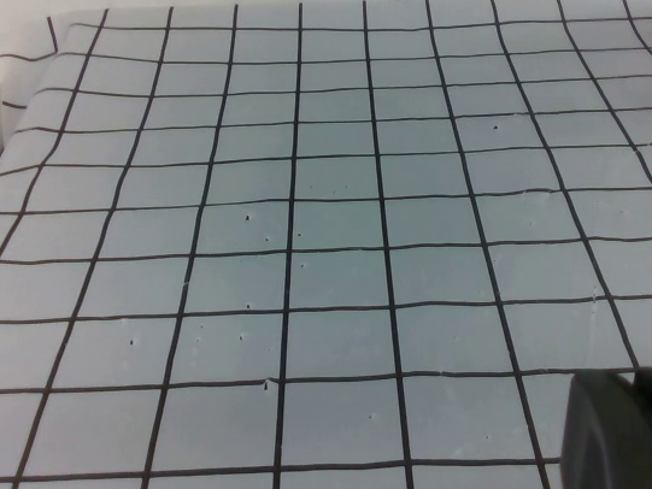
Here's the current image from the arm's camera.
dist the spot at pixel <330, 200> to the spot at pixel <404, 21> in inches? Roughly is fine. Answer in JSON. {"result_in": 10}
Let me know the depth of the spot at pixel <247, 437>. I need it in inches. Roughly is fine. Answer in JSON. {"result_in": 14}
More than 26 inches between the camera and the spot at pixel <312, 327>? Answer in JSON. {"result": false}
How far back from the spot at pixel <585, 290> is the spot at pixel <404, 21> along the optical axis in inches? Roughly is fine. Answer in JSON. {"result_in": 10}
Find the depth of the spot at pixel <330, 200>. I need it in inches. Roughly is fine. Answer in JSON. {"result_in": 19}
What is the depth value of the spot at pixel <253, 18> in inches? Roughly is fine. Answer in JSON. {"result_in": 26}
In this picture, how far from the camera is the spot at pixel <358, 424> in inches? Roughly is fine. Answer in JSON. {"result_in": 14}
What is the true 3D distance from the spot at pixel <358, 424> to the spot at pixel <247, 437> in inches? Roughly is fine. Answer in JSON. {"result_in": 2}
